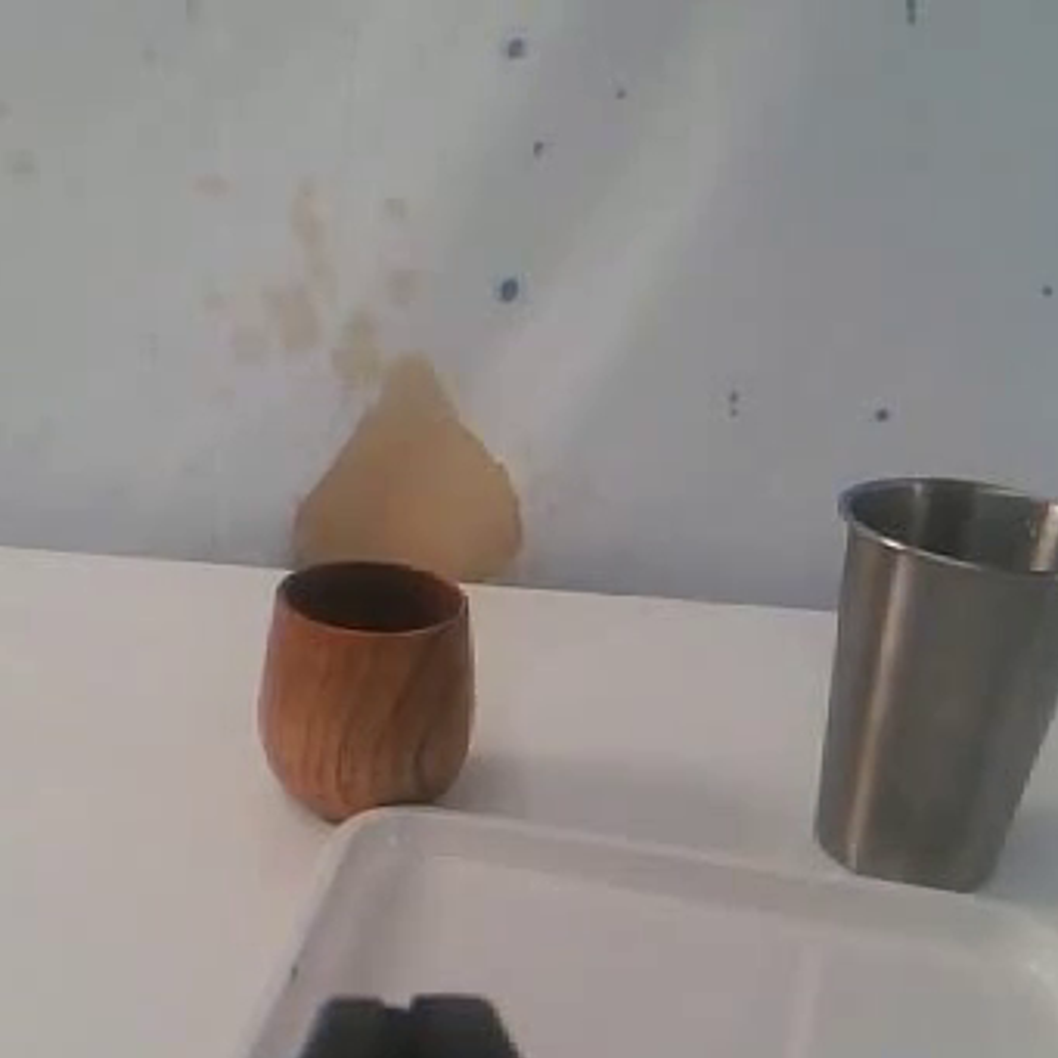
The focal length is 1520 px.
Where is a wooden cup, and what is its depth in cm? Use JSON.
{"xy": [367, 681], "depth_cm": 50.1}
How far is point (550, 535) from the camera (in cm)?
78.8
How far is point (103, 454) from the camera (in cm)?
78.3
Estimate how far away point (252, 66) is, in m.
0.69
